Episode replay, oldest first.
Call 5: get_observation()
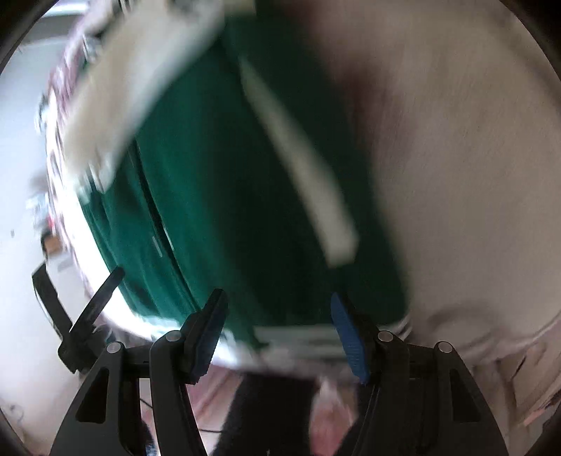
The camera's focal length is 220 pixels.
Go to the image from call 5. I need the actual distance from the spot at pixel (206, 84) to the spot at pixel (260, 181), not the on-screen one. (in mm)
86

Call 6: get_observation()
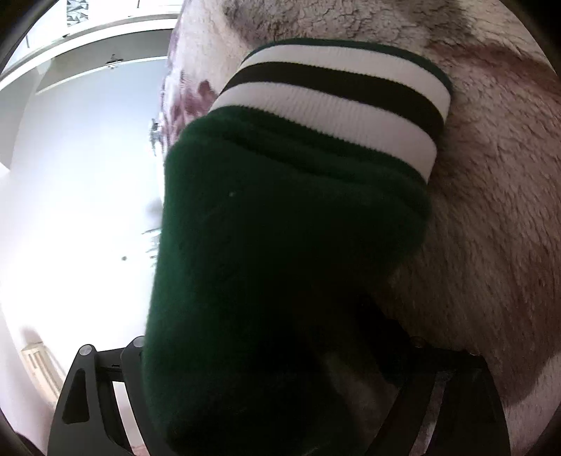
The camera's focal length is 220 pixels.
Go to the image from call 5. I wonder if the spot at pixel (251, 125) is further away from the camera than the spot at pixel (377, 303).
No.

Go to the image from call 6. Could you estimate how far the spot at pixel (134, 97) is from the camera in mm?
1427

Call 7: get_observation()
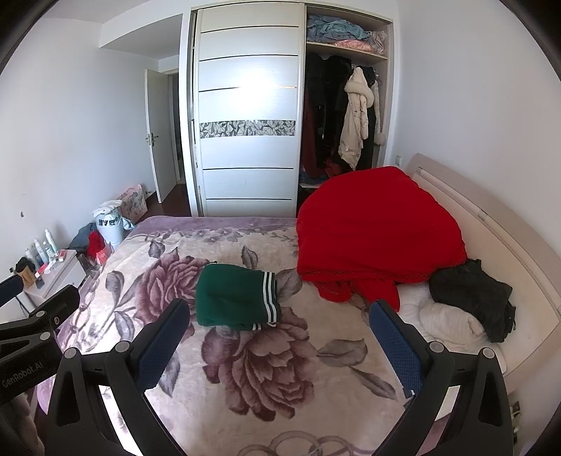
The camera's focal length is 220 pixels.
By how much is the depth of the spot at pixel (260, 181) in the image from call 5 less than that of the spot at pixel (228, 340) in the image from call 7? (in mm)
541

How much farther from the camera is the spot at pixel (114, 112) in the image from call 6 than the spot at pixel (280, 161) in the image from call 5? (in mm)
1198

